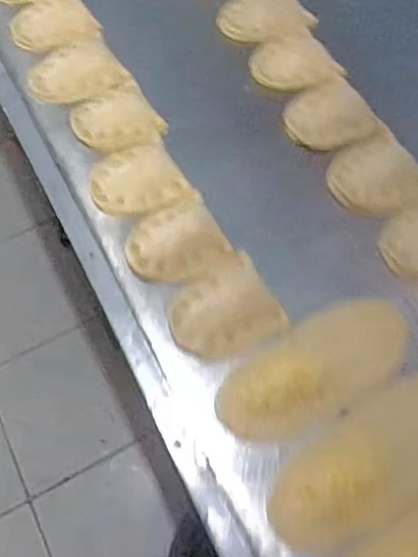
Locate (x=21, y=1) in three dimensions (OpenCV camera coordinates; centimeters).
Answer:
(-26.4, -39.2, 76.3)

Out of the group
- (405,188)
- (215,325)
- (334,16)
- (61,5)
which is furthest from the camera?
(334,16)

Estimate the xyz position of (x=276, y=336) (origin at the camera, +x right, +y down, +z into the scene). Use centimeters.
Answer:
(6.7, 5.6, 59.8)

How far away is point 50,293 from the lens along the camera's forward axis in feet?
4.634

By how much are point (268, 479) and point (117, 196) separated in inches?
12.98

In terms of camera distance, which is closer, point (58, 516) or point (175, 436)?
point (175, 436)

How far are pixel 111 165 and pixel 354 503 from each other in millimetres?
426

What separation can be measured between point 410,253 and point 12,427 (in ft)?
3.456

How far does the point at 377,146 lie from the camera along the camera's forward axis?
2.289ft

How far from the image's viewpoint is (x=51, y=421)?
1.349 m

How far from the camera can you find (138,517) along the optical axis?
1.264m

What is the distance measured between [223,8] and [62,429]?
3.230 feet

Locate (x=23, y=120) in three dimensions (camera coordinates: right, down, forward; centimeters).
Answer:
(-23.0, -19.7, 68.6)

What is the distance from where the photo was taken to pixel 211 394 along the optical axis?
587 millimetres

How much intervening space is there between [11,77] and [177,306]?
0.379 metres

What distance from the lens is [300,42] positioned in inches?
29.10

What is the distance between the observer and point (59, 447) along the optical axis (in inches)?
52.64

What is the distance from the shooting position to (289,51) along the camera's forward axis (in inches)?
28.88

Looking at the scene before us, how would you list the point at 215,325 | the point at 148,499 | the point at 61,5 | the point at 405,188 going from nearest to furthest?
1. the point at 215,325
2. the point at 405,188
3. the point at 61,5
4. the point at 148,499

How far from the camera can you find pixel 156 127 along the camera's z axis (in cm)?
69.2

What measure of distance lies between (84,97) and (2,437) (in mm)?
942

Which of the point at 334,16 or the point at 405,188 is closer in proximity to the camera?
the point at 405,188

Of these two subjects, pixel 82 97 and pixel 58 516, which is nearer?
pixel 82 97
